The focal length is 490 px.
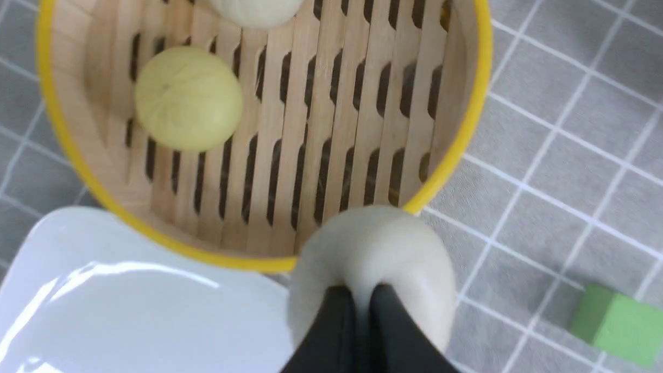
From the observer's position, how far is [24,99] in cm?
30.6

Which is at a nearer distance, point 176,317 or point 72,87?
point 72,87

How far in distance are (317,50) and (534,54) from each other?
0.127 m

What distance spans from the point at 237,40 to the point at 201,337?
0.554 ft

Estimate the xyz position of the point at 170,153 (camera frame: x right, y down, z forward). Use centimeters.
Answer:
(-8.9, -1.8, 27.4)

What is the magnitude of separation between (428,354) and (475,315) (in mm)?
230

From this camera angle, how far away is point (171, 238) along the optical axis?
9.88 inches

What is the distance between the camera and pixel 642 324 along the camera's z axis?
258mm

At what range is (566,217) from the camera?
290mm

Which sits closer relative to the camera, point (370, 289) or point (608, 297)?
point (370, 289)

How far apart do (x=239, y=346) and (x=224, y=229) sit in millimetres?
71

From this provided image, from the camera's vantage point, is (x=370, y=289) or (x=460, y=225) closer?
(x=370, y=289)

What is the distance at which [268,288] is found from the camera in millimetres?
284

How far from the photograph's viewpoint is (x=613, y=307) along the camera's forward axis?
26.3 cm

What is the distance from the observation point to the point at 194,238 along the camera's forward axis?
27.0 centimetres

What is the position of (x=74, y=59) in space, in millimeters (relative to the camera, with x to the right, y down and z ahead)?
(-127, -63, 248)

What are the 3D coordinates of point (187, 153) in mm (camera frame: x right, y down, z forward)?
(-79, -18, 273)

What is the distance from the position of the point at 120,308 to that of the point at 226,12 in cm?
17.7

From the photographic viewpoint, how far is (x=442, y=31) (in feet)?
0.857

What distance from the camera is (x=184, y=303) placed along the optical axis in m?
0.284

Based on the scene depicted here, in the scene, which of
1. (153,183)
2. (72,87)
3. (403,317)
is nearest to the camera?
(403,317)

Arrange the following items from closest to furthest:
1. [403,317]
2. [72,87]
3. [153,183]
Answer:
1. [403,317]
2. [72,87]
3. [153,183]

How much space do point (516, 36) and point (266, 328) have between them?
0.223 meters
